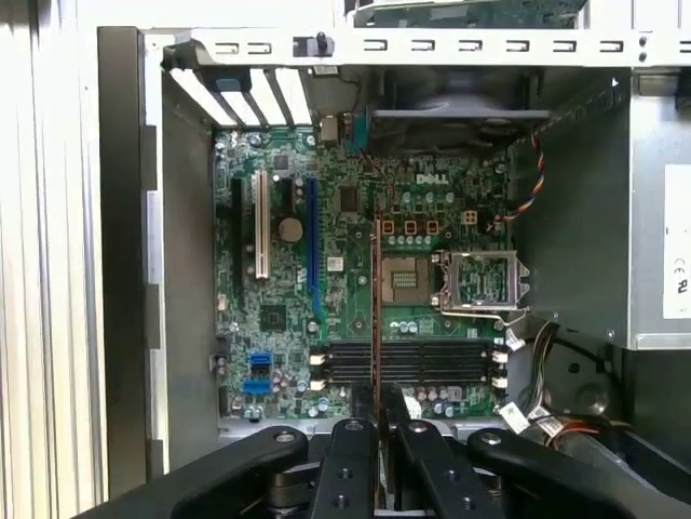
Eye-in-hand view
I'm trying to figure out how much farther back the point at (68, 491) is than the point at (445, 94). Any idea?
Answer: about 15.8 cm
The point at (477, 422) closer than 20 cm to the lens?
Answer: no
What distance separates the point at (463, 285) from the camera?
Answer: about 35.9 cm
